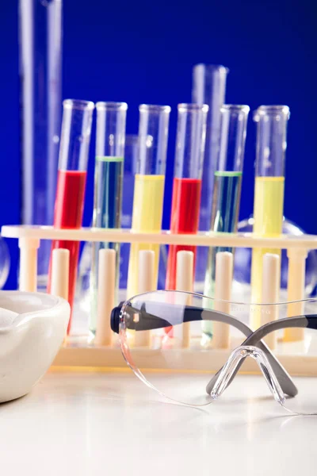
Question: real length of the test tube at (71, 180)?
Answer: 14.1cm

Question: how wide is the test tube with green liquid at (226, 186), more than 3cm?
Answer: no

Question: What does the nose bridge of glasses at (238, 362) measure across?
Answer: 3.0cm

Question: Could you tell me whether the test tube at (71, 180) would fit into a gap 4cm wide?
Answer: yes

